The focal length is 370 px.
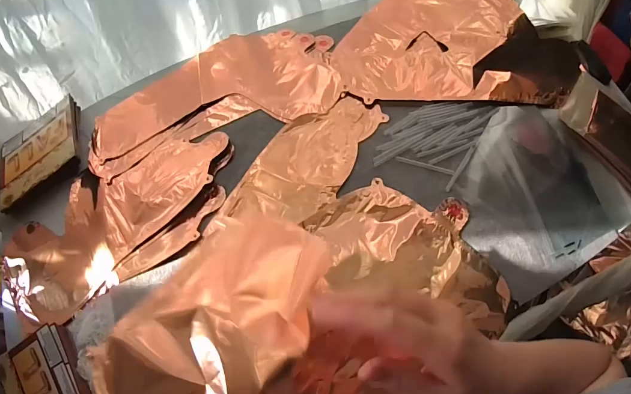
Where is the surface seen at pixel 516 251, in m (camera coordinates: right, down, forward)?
(0.255, 0.068, 0.414)

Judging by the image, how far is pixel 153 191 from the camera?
485mm

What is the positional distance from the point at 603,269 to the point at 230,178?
30.50 inches

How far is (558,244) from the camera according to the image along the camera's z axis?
40.9 centimetres

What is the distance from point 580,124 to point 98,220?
76.4 cm

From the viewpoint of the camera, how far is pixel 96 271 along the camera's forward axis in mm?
450

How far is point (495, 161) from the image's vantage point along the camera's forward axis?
462 millimetres

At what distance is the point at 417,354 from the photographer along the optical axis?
198 millimetres

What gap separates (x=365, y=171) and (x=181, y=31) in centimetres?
42.0

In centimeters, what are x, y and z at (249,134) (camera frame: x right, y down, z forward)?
(-9.4, -9.0, 51.9)

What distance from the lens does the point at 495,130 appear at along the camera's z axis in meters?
0.486

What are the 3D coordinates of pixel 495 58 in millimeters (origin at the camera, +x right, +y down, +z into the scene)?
(302, -232, 535)

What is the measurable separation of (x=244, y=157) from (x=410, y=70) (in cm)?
28.9

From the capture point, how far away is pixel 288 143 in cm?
50.4

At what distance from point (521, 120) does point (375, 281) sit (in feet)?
1.103

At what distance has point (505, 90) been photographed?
20.22 inches

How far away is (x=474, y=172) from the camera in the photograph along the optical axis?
0.460 m
